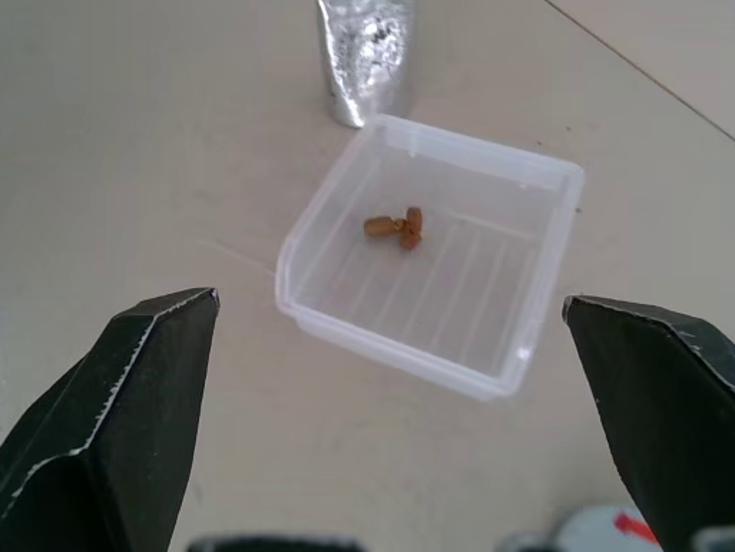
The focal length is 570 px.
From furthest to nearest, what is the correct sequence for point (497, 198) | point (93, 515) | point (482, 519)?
point (497, 198), point (482, 519), point (93, 515)

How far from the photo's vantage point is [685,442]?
0.07 m

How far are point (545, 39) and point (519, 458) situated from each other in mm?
290

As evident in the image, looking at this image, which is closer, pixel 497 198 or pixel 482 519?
pixel 482 519

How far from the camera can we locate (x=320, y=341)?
0.25 m

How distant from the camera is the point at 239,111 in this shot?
1.118 ft

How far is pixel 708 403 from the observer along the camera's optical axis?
0.07m

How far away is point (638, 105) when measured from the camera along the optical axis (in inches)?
13.53

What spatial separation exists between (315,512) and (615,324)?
0.16m

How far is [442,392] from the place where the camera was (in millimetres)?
240

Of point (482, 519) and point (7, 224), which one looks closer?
point (482, 519)

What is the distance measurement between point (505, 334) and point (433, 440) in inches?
2.30

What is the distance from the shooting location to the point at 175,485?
0.261ft

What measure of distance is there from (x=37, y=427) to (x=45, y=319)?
22.8cm

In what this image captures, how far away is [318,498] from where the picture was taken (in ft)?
0.70

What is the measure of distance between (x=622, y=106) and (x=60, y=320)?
0.33m

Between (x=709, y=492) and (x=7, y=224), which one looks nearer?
(x=709, y=492)

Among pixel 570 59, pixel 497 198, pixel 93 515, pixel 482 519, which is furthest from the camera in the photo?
pixel 570 59

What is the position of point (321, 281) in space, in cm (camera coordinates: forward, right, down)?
(26.0, -2.1, 0.3)

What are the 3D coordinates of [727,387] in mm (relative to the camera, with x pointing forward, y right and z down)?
(67, 41, 13)

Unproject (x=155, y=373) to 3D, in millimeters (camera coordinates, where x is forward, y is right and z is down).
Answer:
(73, -27, 13)

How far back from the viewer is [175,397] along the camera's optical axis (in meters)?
0.08

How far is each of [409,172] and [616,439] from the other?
0.21 m
